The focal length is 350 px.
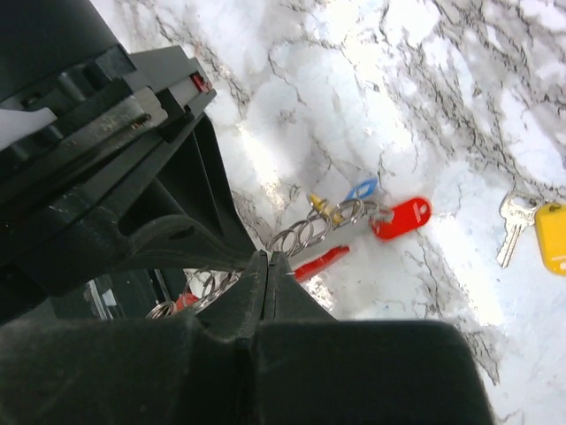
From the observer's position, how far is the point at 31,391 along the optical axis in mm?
30

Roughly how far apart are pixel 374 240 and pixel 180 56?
19.7 cm

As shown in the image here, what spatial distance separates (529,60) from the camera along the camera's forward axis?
23.5cm

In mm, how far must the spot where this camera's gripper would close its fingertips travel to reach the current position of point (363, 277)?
141

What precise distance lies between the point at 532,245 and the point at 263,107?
22.6 centimetres

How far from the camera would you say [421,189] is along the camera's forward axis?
10.10 inches

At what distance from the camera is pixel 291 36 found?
0.281 meters

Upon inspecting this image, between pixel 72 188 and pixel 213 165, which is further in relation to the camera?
pixel 213 165

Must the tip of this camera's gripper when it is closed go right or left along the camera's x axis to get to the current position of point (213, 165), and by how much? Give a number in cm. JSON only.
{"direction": "left", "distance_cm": 2.7}

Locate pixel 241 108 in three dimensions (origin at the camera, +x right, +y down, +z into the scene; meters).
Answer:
(-0.037, -0.090, 0.295)

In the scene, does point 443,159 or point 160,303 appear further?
point 160,303

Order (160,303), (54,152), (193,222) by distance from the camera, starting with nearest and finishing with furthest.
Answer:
(54,152), (193,222), (160,303)

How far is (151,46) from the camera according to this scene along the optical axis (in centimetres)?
31.9

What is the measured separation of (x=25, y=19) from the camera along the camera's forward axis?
7.5 cm

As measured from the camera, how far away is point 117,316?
33.9cm

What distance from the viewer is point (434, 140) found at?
25.3 centimetres

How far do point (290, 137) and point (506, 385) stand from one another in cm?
24.2

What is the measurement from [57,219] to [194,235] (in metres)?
0.053

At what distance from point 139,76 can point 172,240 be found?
56 millimetres

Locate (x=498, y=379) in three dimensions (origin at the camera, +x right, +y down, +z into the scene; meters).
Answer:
(0.152, 0.118, 0.245)

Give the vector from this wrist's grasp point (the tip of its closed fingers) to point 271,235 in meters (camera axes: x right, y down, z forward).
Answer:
(-0.005, -0.002, 0.141)

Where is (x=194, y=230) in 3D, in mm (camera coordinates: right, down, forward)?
(-30, 5, 113)

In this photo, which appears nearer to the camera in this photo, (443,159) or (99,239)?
(99,239)

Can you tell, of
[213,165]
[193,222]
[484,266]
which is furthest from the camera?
[484,266]

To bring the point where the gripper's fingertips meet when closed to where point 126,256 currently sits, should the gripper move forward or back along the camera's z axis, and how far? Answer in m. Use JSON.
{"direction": "back", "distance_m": 0.078}

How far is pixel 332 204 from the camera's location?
27.5 cm

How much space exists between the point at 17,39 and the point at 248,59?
0.238 meters
